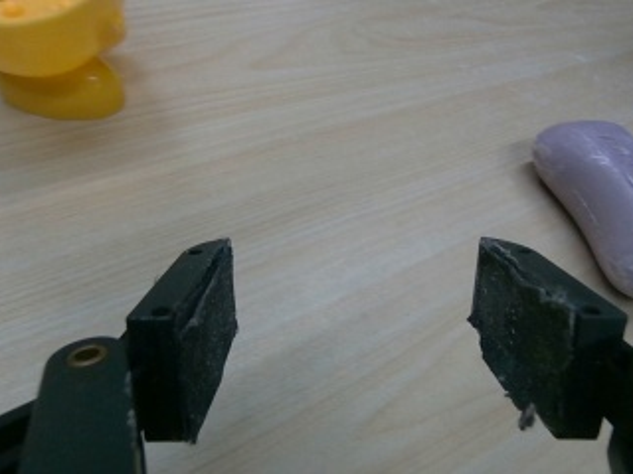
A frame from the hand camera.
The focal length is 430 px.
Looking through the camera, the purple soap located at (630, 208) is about 18.2 centimeters away.
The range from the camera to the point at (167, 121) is 19.0 centimeters.
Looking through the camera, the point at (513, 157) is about 22.6 centimeters away.
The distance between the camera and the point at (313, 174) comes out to 19.0 centimeters.
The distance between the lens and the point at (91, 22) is 14.8 centimeters.
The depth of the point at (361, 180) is 19.4 centimeters.
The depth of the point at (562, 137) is 20.5 centimeters.
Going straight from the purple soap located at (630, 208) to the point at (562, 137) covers 4.6 centimeters.
